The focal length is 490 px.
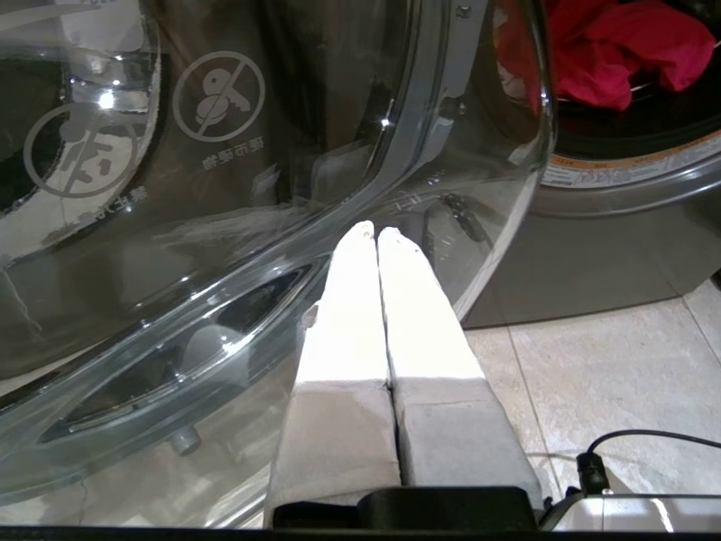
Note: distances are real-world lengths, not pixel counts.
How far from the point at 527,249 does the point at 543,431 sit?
0.940 ft

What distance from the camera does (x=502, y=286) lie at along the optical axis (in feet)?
2.31

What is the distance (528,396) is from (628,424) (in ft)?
0.49

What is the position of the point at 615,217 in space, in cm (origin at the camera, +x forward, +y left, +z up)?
(62.0, -30.9, 6.5)

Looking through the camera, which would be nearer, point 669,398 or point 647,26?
point 647,26

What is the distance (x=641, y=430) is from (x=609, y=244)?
295mm

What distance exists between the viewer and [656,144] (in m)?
0.59

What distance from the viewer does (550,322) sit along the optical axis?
0.84 meters

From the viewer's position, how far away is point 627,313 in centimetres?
87.0

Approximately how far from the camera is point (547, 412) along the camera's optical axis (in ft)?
2.47

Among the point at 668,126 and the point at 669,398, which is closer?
the point at 668,126

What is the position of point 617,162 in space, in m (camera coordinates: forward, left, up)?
(0.590, -0.297, 0.125)

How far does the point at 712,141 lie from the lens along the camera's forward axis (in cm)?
59.2

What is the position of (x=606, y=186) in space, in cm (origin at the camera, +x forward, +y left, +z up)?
(59.7, -28.8, 9.9)

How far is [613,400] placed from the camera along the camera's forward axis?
0.77 meters

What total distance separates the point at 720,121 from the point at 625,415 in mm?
427

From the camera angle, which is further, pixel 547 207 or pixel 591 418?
pixel 591 418

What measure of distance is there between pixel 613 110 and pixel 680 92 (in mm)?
72

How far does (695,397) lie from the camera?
786 millimetres

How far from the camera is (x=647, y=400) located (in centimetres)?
77.6

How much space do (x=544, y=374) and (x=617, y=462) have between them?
153 millimetres
